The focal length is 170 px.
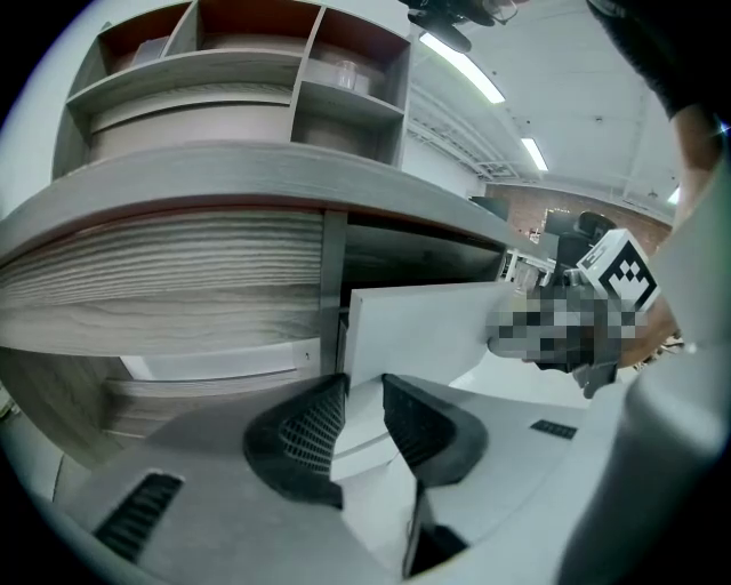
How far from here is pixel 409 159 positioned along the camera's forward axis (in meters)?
2.952

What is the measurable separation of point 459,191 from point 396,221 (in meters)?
5.057

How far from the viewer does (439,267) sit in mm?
152

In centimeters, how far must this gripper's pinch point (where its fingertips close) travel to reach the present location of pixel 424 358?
3.9

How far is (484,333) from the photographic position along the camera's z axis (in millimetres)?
157

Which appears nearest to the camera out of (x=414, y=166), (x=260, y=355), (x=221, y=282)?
(x=221, y=282)

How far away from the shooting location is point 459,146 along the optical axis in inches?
112.49

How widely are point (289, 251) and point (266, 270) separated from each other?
14 millimetres

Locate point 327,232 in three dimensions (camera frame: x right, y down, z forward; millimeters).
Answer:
(-18, -29, 79)

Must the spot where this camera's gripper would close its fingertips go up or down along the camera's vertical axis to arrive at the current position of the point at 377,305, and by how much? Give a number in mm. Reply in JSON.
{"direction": "up", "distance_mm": 46}

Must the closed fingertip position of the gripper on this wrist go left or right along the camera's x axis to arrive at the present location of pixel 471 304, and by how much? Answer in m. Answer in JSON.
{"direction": "right", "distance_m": 0.077}

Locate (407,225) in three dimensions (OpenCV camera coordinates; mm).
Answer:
(27, -43, 106)

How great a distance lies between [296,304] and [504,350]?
210mm

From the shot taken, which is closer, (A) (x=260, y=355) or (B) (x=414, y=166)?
(A) (x=260, y=355)

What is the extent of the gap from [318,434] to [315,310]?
0.221ft

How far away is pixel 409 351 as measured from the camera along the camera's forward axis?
0.374 feet

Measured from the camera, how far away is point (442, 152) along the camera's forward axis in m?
3.127

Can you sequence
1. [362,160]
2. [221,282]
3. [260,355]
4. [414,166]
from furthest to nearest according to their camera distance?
1. [414,166]
2. [260,355]
3. [221,282]
4. [362,160]

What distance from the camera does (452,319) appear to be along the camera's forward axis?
0.402 ft

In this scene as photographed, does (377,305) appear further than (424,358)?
No

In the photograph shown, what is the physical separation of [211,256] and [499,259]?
26.4cm

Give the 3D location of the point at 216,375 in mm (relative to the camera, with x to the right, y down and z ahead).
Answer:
(-384, 214, 337)

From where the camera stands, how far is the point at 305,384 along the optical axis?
89 mm

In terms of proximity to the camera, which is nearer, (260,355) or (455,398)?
(455,398)

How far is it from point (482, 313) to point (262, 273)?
172 millimetres

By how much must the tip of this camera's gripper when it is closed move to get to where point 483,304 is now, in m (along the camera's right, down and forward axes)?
(0.097, -0.043, 0.026)

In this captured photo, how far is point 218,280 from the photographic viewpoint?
2.52 inches
